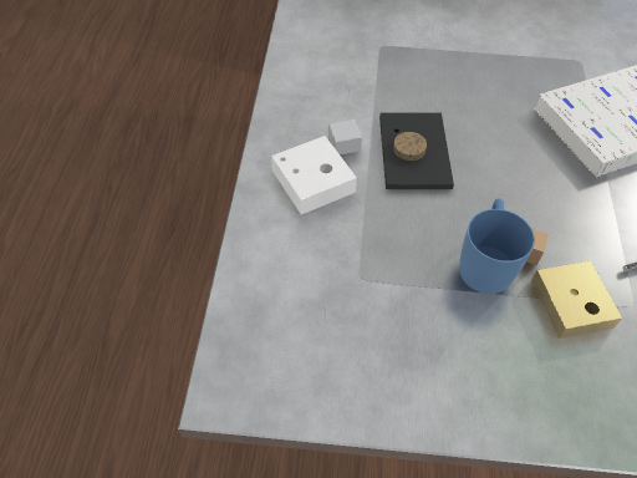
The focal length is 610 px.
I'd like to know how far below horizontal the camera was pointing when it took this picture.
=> 54 degrees
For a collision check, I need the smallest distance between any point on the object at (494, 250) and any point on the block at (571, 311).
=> 1.9 cm
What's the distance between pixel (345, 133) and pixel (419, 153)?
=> 10.5 cm
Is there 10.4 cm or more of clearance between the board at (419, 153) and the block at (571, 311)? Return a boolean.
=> true
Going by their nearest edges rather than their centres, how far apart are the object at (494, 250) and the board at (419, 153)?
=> 7.4 cm
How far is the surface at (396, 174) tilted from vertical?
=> 90 degrees
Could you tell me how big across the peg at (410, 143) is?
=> 4.5 cm
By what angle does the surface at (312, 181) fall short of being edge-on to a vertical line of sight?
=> 90 degrees
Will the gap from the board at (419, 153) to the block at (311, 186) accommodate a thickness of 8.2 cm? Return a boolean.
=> false
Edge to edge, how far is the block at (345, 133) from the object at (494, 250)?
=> 20.2 cm
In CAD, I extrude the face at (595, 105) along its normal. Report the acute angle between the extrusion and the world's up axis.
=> 0 degrees
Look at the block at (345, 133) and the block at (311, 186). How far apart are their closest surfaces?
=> 0.8 cm
